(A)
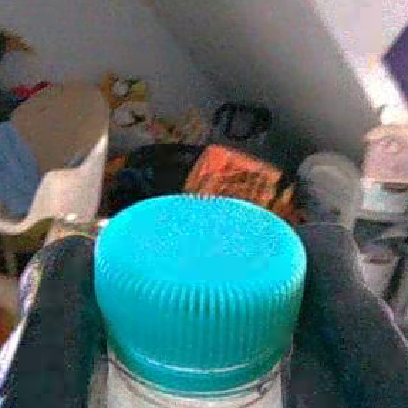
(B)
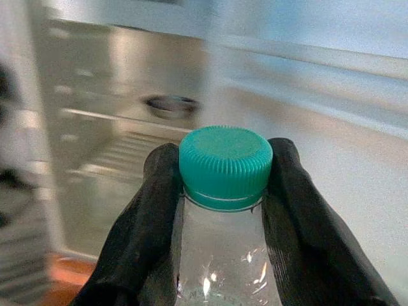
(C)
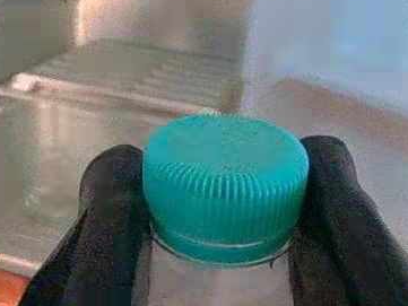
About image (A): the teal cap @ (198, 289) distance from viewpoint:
0.072 m.
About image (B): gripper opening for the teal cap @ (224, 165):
0.027 m.
